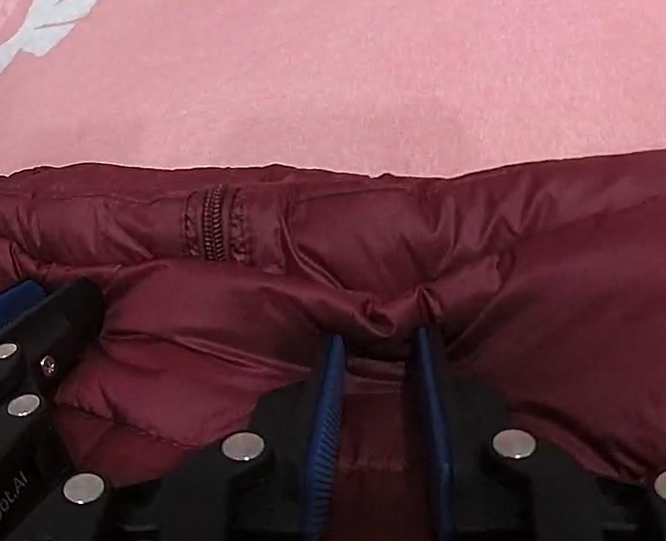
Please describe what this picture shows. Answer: Black robotic gripper jaws with blue inner pads are positioned at a maroon padded item with a zip, which lies on a pink cloth with a white design partly visible in the corner.
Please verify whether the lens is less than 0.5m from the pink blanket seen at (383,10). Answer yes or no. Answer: Yes
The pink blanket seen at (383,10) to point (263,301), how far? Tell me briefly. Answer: About 0.165m.
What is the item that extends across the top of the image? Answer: It is a pink cloth with part of a white design in its upper left corner.
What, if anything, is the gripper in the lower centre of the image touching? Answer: Maroon padded fabric.
